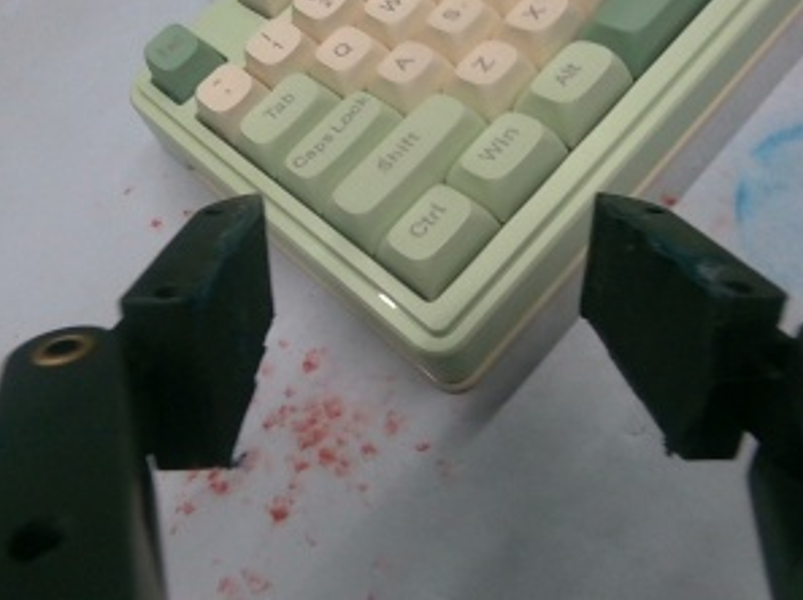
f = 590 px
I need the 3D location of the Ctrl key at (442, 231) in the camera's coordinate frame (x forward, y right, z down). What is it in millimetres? (121, 9, -10)
